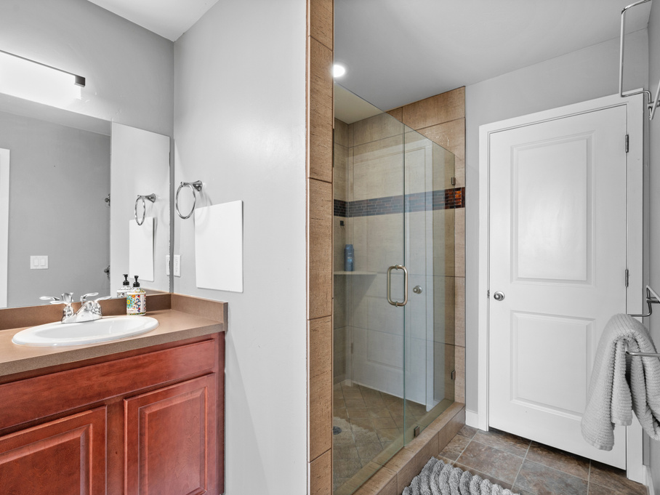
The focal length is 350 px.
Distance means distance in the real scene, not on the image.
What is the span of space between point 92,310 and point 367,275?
50.8 inches

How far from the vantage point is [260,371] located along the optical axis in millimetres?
1461

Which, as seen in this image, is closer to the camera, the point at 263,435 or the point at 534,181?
the point at 263,435

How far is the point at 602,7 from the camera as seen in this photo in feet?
5.67

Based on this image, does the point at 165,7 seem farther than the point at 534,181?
No

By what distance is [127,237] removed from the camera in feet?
6.03

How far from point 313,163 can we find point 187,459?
4.41 feet

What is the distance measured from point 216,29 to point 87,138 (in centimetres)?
83

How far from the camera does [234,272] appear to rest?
1.58m

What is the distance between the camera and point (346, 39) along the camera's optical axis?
6.39ft

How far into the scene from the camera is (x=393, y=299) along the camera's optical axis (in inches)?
74.8

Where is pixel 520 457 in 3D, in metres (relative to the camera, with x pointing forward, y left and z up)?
(2.06, -1.11, -1.23)

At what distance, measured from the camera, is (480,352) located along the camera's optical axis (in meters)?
2.42

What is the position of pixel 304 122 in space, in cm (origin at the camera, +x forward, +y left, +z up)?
(131, 10, 47)

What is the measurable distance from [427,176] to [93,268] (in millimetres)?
1940

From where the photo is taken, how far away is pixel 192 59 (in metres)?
1.90

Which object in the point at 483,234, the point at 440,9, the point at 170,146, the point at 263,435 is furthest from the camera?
the point at 483,234

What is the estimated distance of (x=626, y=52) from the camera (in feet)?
6.31

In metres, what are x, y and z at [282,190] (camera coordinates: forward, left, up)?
(1.38, 0.19, 0.23)

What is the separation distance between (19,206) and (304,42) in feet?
4.57

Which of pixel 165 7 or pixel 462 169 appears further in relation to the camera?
pixel 462 169

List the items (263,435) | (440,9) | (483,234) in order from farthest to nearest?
(483,234) → (440,9) → (263,435)

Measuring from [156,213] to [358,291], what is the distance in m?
1.22
